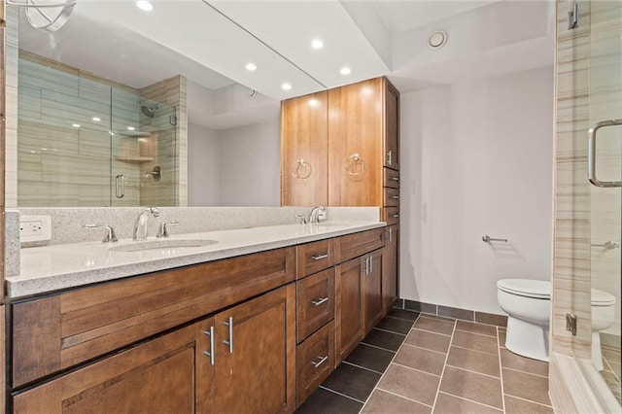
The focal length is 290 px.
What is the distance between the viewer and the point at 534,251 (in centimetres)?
223

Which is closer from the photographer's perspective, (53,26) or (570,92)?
(53,26)

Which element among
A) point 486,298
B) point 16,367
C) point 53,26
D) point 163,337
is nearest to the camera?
point 16,367

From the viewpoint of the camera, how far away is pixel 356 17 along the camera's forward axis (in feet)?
5.90

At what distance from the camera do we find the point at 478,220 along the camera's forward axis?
7.96 ft

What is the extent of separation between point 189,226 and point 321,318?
0.82m

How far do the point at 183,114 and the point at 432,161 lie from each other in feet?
6.86

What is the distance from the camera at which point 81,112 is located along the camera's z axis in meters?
1.09

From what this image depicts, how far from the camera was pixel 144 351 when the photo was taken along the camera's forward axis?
2.35 ft

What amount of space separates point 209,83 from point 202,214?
0.74 m

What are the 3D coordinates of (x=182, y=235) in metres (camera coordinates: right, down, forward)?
(-0.64, 0.14, 1.42)

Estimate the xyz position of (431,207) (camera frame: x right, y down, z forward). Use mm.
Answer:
(1093, 4, 2609)

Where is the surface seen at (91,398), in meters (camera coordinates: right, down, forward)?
(-0.48, 0.42, 0.63)

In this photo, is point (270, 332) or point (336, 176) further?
point (336, 176)

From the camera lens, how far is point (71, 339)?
0.60m

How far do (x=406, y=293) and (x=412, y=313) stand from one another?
0.61ft

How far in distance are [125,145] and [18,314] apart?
853 millimetres

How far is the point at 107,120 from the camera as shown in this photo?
3.82 ft

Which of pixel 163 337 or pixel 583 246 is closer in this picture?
pixel 163 337

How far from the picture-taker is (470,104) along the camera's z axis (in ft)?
8.03

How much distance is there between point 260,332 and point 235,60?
1.60 metres

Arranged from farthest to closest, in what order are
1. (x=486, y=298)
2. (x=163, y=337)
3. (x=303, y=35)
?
(x=486, y=298) > (x=303, y=35) > (x=163, y=337)

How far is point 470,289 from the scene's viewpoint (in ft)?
8.04
